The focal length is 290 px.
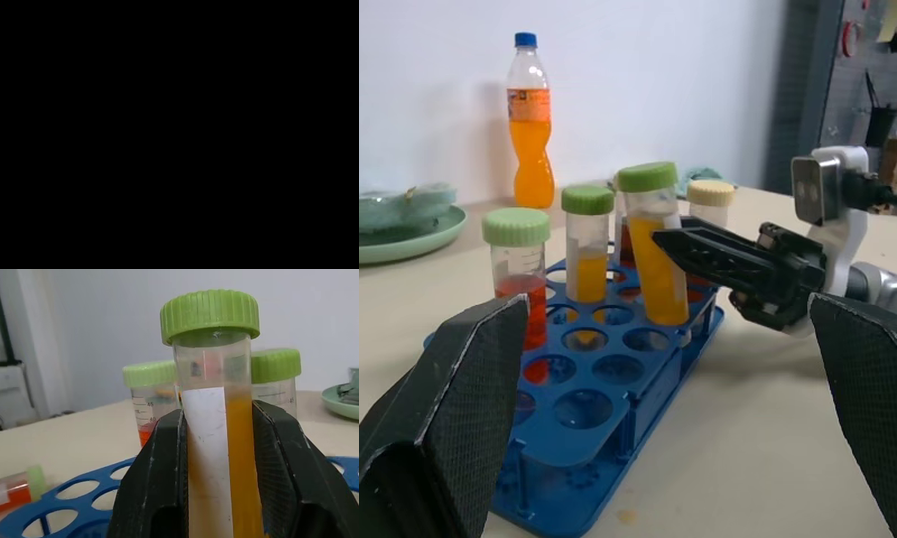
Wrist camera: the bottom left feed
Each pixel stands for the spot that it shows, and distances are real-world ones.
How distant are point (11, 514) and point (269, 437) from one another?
0.151m

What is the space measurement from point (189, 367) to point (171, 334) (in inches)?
0.47

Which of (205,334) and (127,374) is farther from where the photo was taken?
(127,374)

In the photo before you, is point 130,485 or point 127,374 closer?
point 130,485

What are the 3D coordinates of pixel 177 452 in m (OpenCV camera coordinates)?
(0.000, 0.012, 0.070)

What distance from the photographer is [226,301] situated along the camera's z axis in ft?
0.272

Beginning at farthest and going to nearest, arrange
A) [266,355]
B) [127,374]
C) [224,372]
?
[127,374], [266,355], [224,372]

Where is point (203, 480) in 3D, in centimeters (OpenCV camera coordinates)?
(0.8, 2.3, 9.0)

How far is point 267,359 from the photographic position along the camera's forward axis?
126 millimetres

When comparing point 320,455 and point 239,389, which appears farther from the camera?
point 239,389

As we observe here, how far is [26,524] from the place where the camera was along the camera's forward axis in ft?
0.490

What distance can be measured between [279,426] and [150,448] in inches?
1.32

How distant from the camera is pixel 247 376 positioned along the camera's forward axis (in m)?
0.091

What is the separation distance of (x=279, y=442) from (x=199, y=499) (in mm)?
36

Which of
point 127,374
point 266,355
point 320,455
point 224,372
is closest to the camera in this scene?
point 320,455

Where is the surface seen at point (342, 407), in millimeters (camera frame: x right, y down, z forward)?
(218, 6, 378)

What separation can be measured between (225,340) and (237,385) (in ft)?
0.046

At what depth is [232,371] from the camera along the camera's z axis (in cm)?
8.6

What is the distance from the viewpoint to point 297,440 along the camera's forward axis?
68 mm

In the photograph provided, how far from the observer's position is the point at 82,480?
0.201 metres

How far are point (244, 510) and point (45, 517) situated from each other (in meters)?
0.118

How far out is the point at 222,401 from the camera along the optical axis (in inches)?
3.35

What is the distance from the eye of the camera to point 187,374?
0.090 m
